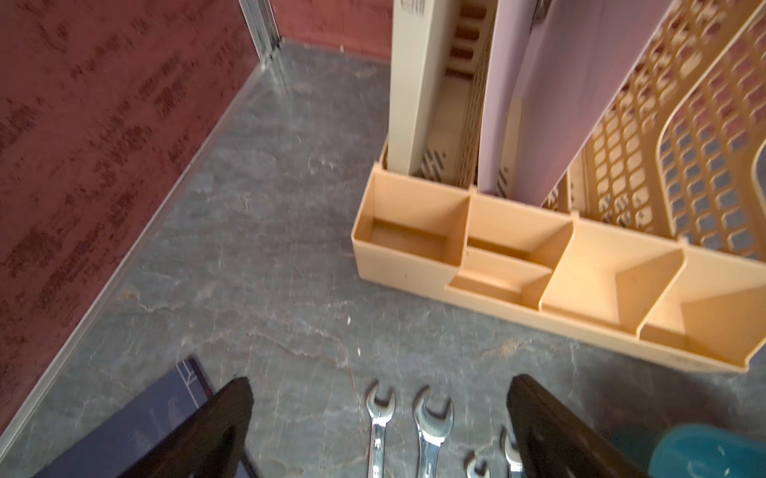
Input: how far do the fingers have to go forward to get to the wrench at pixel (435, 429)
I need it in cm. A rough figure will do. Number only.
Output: 7
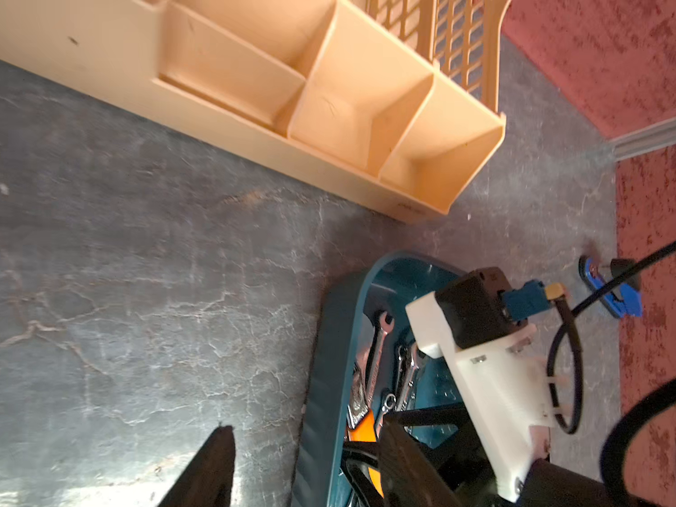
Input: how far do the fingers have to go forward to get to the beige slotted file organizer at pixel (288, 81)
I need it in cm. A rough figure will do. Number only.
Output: 15
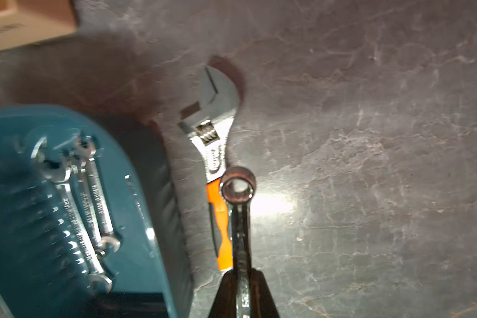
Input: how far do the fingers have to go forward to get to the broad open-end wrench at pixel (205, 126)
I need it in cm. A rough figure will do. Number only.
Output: 10
